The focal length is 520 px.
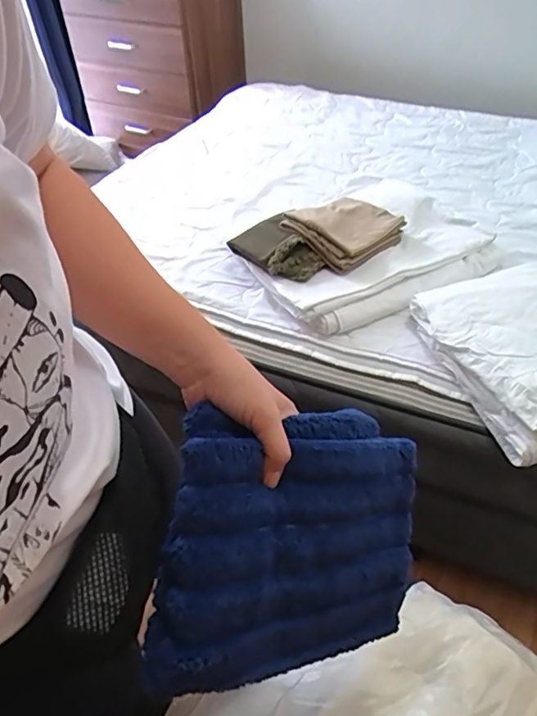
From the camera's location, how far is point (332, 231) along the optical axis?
1011 millimetres

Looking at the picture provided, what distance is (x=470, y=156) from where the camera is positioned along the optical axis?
1537mm

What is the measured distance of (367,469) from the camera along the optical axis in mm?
409

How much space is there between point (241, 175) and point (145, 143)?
3.283ft

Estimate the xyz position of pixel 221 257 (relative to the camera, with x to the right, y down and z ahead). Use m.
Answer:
(-0.104, -0.221, 1.146)

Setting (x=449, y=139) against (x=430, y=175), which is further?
(x=449, y=139)

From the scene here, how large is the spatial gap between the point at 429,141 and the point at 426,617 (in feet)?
4.98

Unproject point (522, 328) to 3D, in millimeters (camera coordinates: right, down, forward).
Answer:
(437, -50, 892)

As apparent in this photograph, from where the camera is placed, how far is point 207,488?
330 millimetres

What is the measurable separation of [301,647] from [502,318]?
0.71 metres

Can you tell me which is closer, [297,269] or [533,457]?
[533,457]

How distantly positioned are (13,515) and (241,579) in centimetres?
16.3

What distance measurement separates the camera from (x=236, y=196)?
1350 mm

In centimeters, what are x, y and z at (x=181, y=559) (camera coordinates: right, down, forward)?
(-5.4, 12.6, 32.4)

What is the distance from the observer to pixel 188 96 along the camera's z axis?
2130 mm

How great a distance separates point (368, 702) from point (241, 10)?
2578 mm

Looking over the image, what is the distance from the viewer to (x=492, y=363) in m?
0.82

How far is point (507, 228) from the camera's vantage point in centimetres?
121.6

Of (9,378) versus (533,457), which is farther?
(533,457)

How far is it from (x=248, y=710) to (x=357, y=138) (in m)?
1.62

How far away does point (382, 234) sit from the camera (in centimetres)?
108.8

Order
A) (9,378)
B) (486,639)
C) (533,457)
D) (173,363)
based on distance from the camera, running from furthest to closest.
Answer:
(533,457) > (486,639) > (173,363) > (9,378)

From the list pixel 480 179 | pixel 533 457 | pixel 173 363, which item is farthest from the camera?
pixel 480 179
